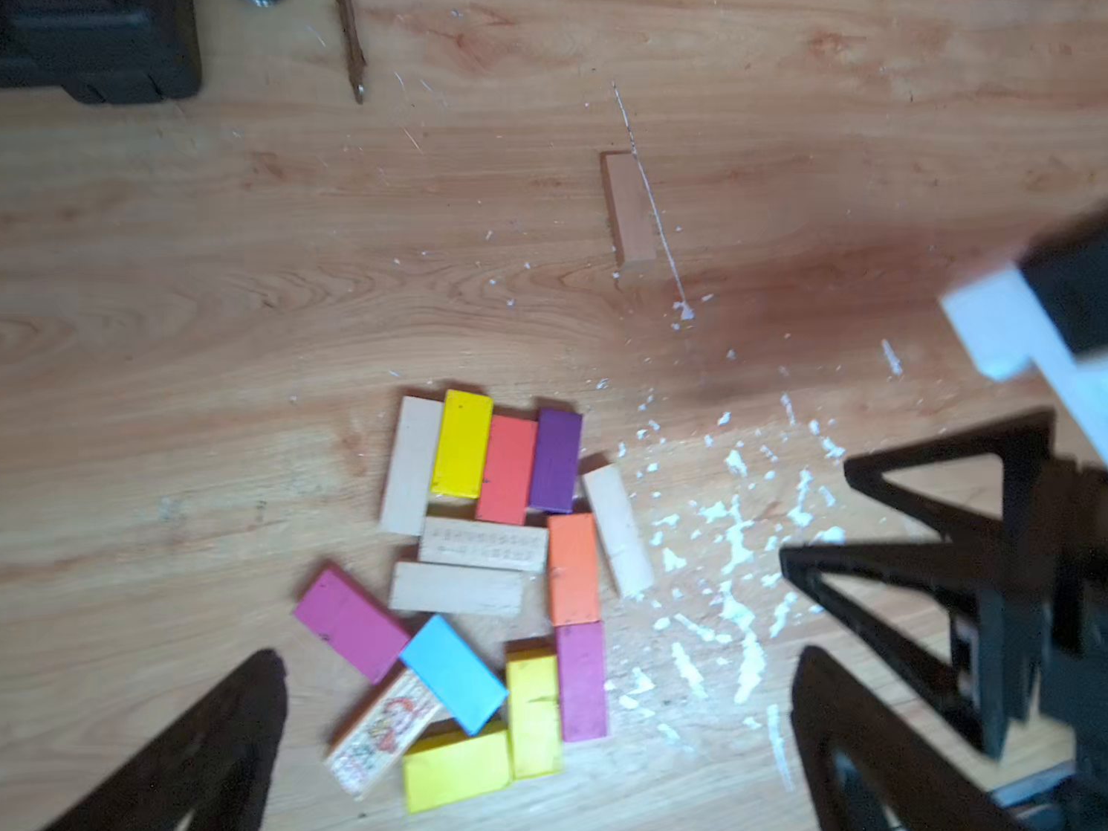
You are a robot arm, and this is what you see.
**Question:** So how long's the light blue block @ column 443, row 661?
**Answer:** 0.061 meters

**Question:** Tell me how long the plain block @ column 339, row 612 is, end to end.
**Answer:** 0.061 meters

